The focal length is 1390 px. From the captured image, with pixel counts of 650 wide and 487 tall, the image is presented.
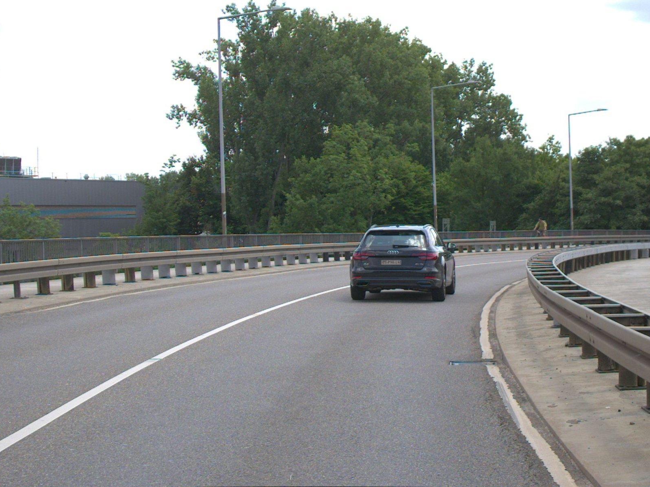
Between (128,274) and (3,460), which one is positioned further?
(128,274)

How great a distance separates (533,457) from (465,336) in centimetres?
977

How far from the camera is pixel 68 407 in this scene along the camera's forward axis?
444 inches

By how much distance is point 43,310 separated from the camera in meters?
22.5

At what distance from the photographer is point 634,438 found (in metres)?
9.37

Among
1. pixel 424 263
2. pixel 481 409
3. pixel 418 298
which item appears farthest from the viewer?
pixel 418 298

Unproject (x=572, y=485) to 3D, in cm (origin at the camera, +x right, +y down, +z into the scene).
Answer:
(143, 140, 810)

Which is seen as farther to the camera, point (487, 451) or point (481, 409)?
point (481, 409)

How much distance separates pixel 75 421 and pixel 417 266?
14854 millimetres

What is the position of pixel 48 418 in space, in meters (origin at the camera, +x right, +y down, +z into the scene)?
(-2.12, 1.33, 10.64)

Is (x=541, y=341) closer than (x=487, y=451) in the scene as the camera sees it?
No

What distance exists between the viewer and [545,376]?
521 inches

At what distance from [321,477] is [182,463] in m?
0.98

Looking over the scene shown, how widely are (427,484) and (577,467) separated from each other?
974 mm

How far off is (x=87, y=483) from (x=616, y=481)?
305cm

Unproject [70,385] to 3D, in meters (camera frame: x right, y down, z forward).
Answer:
(-2.32, 1.29, 12.69)

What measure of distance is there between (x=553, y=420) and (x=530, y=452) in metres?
1.18

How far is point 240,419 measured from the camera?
10.8m

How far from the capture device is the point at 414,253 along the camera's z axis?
24926 mm

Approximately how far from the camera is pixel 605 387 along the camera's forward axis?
11980 millimetres

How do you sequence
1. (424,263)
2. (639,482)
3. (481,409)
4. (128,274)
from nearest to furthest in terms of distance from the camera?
(639,482), (481,409), (424,263), (128,274)

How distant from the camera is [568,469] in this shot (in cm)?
857

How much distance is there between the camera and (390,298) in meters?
26.9
